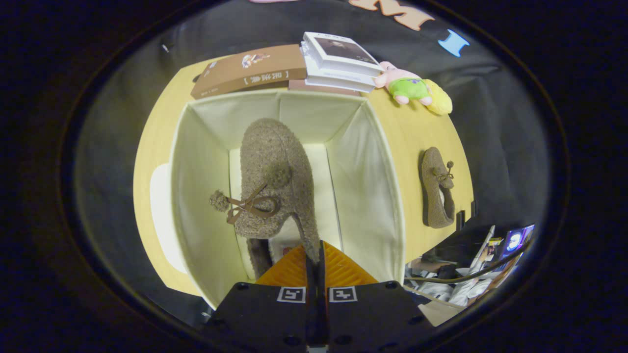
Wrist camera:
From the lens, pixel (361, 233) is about two hundred nine millimetres away.
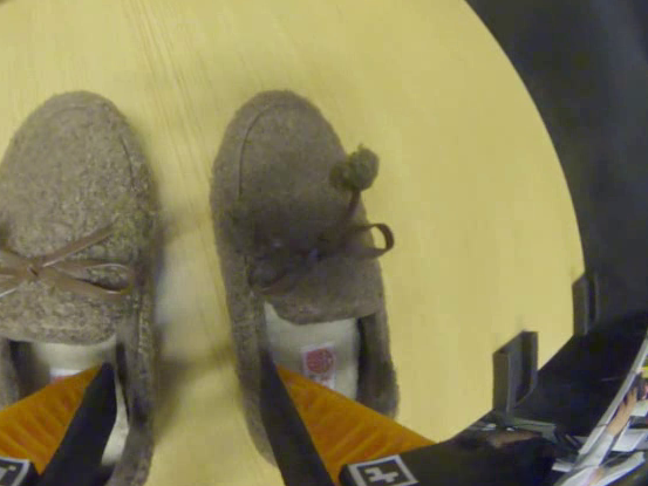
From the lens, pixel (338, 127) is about two hundred seventy-two millimetres away.
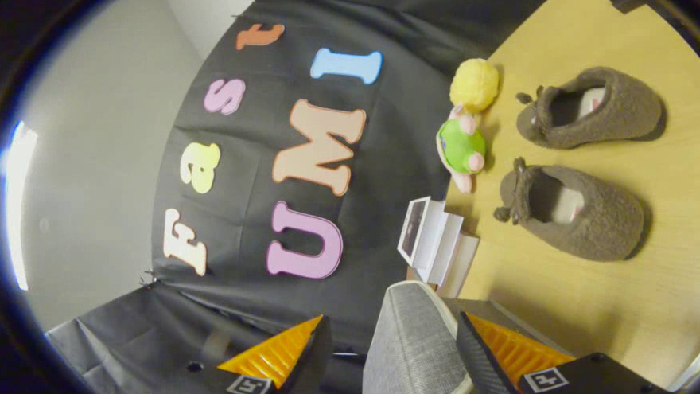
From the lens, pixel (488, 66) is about five hundred eighteen millimetres away.
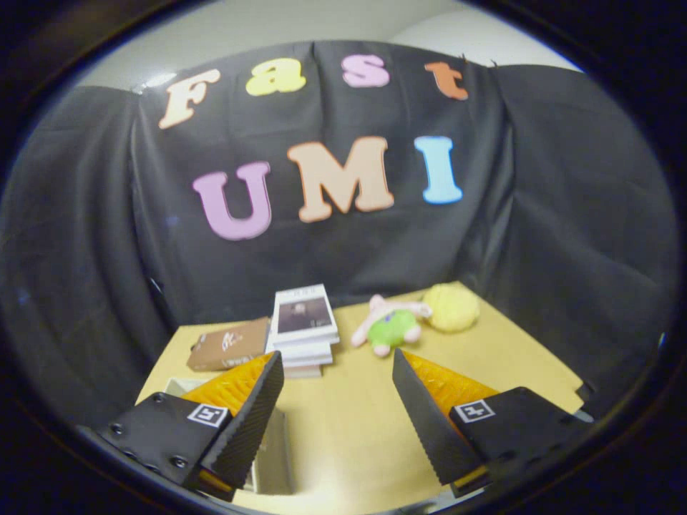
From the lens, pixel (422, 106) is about seven hundred forty-one millimetres away.
